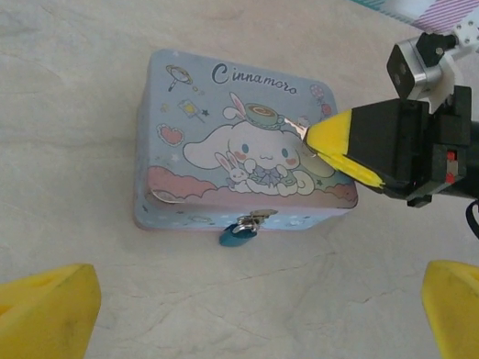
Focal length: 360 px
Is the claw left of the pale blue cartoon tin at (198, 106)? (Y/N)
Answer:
N
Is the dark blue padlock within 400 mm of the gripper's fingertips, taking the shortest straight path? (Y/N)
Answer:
Y
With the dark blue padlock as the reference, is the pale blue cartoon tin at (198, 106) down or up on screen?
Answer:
up
